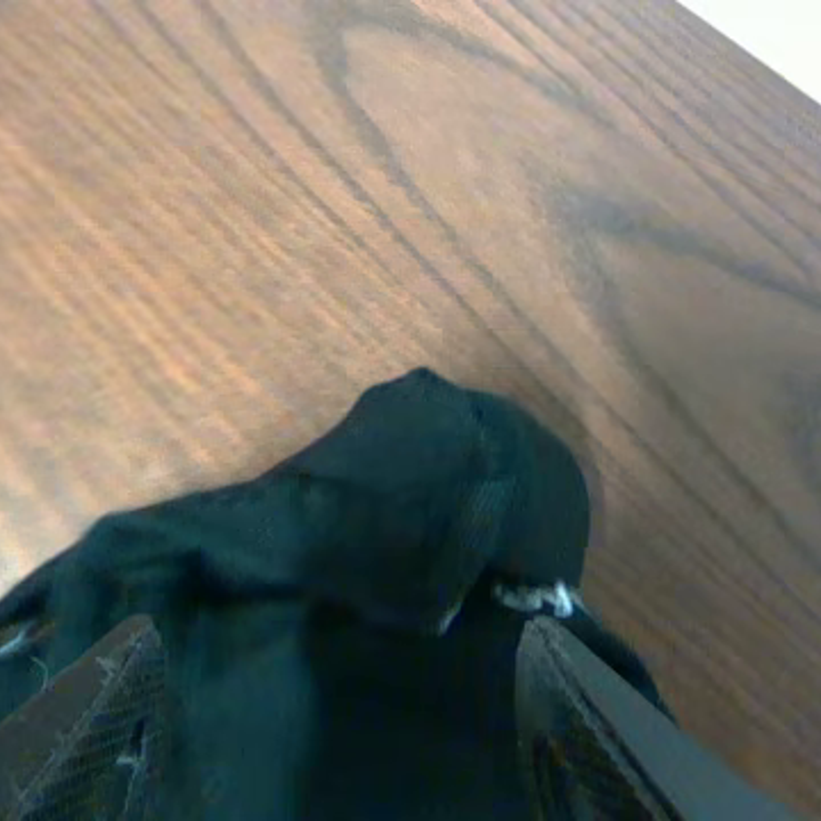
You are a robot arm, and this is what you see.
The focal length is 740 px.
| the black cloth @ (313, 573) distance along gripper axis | 4.4 centimeters |
